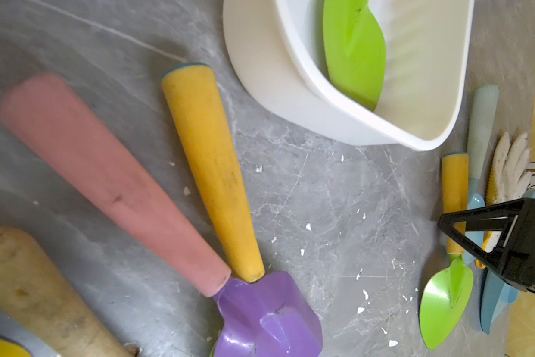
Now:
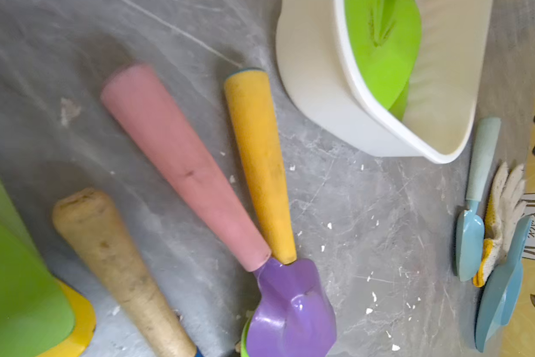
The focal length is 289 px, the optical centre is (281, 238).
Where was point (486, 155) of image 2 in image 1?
[484, 127]
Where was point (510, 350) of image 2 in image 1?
[519, 326]
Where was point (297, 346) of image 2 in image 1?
out of view
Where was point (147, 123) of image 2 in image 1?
[58, 146]
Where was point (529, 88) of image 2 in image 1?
[531, 47]
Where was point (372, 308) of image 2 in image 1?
[364, 307]
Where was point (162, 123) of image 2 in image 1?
[77, 144]
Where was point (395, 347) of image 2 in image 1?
[392, 343]
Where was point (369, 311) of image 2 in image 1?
[360, 310]
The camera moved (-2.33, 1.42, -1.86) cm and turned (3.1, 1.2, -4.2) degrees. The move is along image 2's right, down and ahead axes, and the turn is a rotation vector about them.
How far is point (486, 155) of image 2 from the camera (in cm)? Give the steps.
Same point in image 1: (484, 127)
Lens distortion: small, but non-square pixels can throw off triangulation
Estimated depth: about 37.5 cm
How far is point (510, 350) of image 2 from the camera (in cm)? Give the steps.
Same point in image 1: (519, 326)
Lens distortion: small, but non-square pixels can throw off triangulation
Estimated depth: about 60.3 cm
